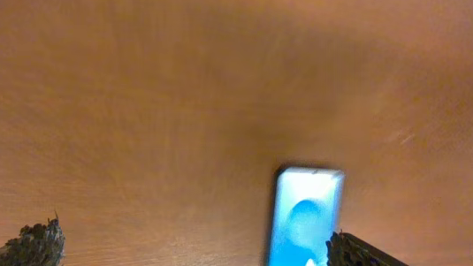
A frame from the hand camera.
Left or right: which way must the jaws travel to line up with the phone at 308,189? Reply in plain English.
The phone at 308,189 lies to the gripper's right.
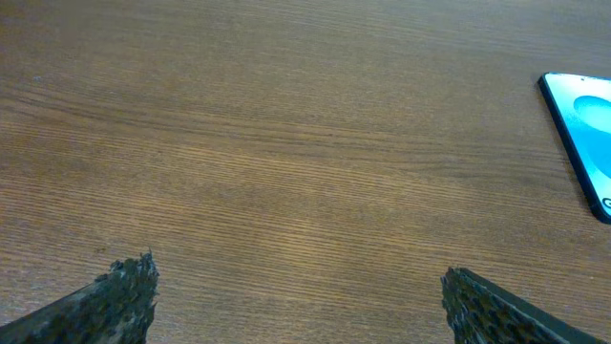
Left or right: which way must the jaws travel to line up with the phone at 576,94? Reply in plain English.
The phone at 576,94 lies to the gripper's right.
